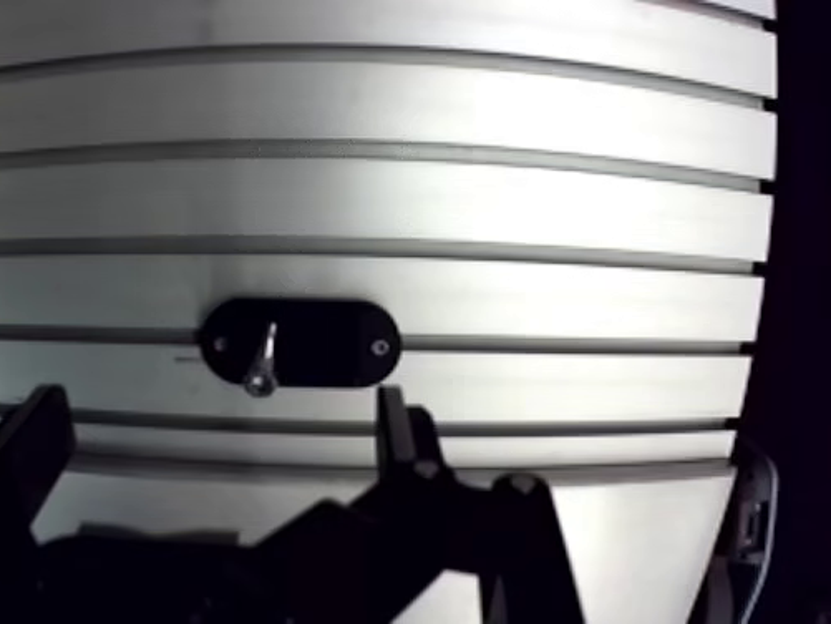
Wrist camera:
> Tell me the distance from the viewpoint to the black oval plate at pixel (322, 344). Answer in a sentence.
The z-distance from the camera to the black oval plate at pixel (322, 344) is 31.9 cm.
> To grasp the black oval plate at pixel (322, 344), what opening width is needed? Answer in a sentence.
The black oval plate at pixel (322, 344) is roughly 4.3 cm across.
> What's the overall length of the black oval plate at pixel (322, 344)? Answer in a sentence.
End to end, the black oval plate at pixel (322, 344) spans about 10.4 cm.
